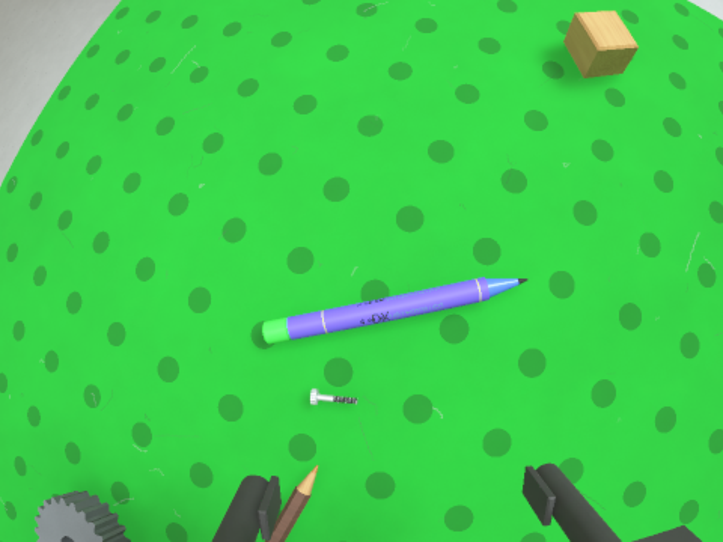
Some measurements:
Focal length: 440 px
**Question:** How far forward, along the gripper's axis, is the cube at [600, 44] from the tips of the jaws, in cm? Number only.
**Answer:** 8.7

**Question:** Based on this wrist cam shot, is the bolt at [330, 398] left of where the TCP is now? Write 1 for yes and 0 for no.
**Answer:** 1

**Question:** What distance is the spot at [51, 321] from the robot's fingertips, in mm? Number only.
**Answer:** 228

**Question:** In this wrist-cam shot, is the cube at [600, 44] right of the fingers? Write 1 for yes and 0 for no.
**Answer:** 1

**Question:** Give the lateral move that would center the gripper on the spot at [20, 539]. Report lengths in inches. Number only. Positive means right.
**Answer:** -9.4

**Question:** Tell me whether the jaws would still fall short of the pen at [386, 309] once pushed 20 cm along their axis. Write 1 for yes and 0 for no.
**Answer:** 0

